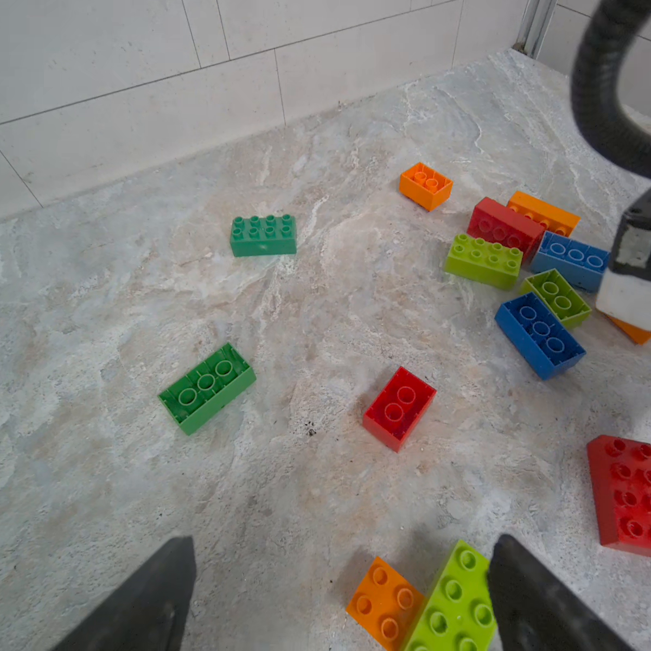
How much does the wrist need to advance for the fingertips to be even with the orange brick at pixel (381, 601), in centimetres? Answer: 5.6 centimetres
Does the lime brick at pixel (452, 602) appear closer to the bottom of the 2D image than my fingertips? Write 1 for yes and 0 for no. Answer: 1
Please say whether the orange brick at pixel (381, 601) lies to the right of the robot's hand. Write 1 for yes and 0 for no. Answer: 1
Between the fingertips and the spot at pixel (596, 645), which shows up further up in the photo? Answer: The fingertips
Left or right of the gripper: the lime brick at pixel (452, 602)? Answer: Right
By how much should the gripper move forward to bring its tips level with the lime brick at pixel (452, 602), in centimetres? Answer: 4.5 centimetres
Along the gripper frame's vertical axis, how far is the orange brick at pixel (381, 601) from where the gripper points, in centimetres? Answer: 12.2 centimetres down
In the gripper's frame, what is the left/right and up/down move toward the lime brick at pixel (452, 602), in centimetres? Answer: 5.5 centimetres right, 10.4 centimetres down
